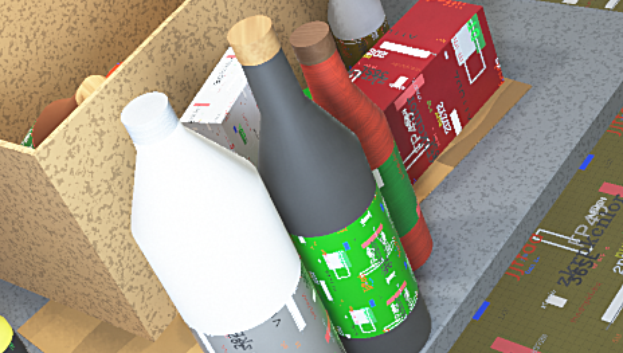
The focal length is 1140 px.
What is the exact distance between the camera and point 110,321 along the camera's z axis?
1.004 metres

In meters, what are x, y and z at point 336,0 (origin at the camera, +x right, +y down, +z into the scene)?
(0.023, -0.160, 1.030)

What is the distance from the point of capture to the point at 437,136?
1.018 metres

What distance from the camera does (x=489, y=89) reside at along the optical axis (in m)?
1.058

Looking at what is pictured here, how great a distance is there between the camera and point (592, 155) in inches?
77.99

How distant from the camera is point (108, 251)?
2.995 feet

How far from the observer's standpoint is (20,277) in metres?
1.066

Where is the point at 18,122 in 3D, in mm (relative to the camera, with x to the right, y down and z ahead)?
(-306, -56, 1180)

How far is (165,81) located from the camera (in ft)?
3.036

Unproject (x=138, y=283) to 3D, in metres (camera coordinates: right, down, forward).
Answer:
(-0.143, 0.089, 0.947)

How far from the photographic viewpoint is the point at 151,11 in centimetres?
129.4

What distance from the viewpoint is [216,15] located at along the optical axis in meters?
0.957
